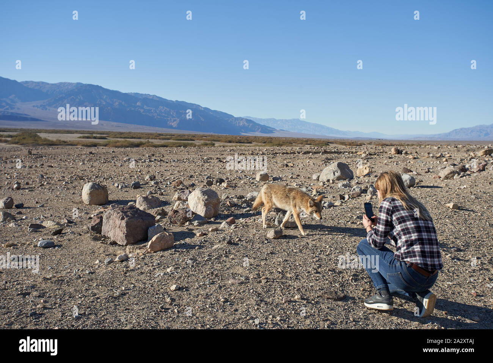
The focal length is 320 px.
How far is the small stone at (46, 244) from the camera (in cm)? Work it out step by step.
Opposite edges: (37, 244), (54, 244)
Physical size ≈ 35.7 cm
Apparent size = 54 - 37 = 17 px
Distance from the camera = focal length · physical size / apparent size = 320 · 35.7 / 17 = 672.0 cm
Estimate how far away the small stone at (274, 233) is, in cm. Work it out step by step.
Opposite edges: (266, 235), (282, 232)
Physical size ≈ 32.9 cm
Apparent size = √((282 - 266)² + (235 - 232)²) = 16 px
Distance from the camera = focal length · physical size / apparent size = 320 · 32.9 / 16 = 658.0 cm
